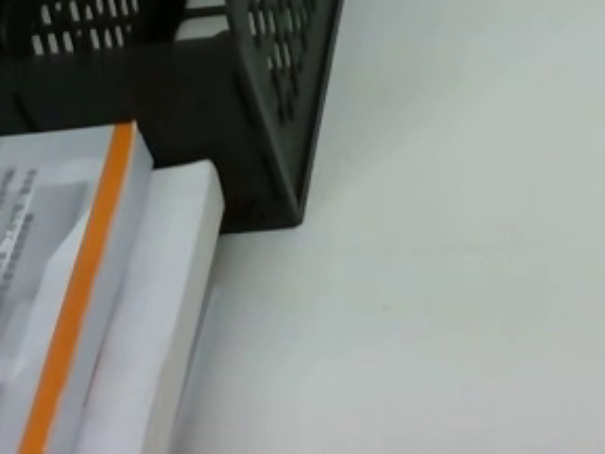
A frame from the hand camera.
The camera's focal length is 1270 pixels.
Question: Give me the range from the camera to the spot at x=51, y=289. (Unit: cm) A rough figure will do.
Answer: roughly 40 cm

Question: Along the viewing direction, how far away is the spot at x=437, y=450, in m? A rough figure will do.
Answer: roughly 0.39 m

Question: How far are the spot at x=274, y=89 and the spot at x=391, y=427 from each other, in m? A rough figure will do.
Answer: roughly 0.13 m

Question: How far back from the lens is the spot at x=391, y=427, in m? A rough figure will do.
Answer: roughly 0.40 m

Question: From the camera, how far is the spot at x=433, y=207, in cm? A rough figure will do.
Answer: roughly 46 cm

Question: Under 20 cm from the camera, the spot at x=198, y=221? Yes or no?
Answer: no

